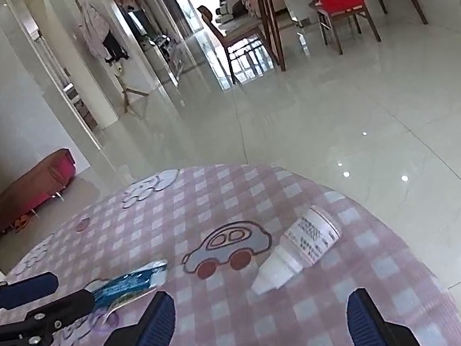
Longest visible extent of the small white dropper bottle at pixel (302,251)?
5.9 centimeters.

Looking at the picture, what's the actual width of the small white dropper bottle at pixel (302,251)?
2.1 centimeters.

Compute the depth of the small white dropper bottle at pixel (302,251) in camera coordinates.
18.4 centimeters.

